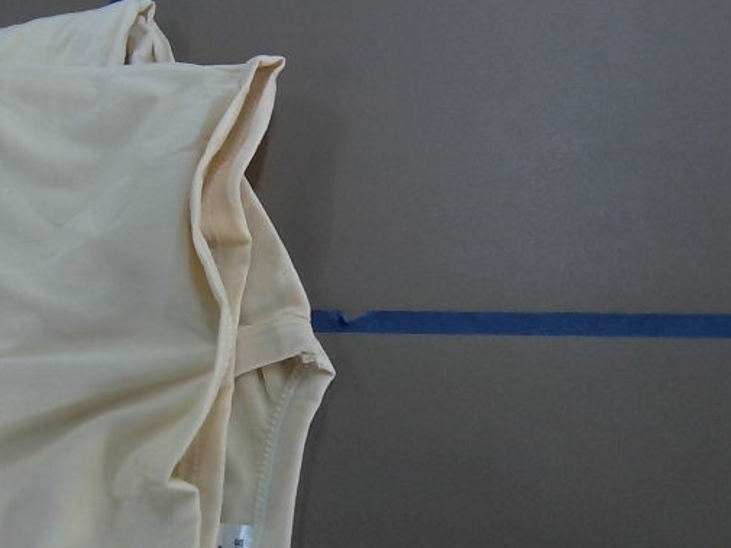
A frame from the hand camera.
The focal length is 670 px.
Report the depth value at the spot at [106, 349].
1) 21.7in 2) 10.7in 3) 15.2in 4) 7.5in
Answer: 2)
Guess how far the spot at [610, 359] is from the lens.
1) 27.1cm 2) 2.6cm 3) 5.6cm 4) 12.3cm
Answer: 1)
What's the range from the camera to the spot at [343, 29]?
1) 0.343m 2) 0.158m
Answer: 1)
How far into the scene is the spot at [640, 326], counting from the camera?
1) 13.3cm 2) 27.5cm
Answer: 2)
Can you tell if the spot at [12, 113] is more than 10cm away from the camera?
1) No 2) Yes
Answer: 2)
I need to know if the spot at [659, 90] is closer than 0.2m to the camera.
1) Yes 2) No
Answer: 2)
